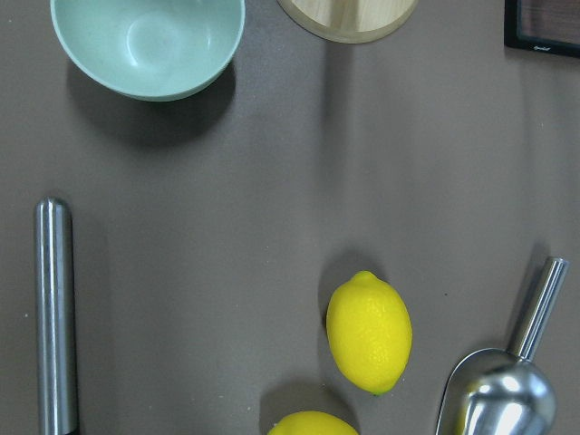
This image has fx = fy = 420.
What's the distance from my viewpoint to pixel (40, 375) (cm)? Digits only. 30.5
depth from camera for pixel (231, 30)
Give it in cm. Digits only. 32.1
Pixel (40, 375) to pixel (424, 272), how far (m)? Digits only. 0.317
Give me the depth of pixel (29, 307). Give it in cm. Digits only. 32.3
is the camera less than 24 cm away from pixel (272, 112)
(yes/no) no
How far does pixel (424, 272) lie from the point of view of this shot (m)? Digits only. 0.375
